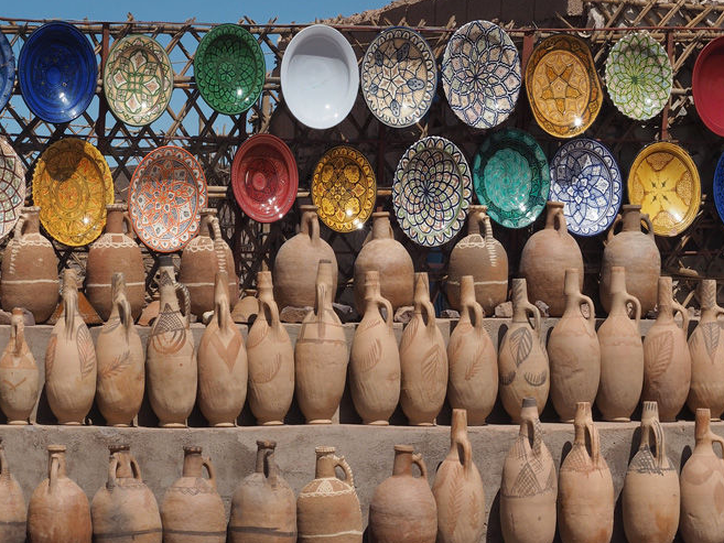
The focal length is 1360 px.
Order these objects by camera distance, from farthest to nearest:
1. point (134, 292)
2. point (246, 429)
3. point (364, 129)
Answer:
1. point (364, 129)
2. point (134, 292)
3. point (246, 429)

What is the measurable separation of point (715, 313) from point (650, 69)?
2.37 metres

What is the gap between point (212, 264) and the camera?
287 inches

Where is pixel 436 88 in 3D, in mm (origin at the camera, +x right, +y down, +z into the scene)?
(462, -1132, 8466)

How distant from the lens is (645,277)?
7503 mm

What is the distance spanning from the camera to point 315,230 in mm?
7434

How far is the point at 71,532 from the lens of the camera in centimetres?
560

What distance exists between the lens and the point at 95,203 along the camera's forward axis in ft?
26.5

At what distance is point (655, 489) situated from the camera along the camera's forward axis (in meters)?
6.10

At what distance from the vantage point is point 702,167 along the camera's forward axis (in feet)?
29.7

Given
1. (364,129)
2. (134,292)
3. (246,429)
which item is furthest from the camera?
(364,129)

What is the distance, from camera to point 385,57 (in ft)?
27.4

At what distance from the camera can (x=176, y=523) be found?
18.5ft

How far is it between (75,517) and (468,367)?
1913 mm

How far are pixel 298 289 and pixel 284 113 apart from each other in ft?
10.2

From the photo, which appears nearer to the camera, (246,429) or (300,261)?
(246,429)

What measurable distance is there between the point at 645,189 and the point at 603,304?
4.33ft

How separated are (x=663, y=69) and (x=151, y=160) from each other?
10.6 feet

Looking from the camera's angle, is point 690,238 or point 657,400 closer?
point 657,400

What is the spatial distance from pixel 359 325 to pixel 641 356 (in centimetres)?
135

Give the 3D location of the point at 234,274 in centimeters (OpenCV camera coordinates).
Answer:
(-73, 2, 774)

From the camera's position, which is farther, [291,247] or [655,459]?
[291,247]

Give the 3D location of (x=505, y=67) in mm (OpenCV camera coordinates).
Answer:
(874, -1247, 8381)
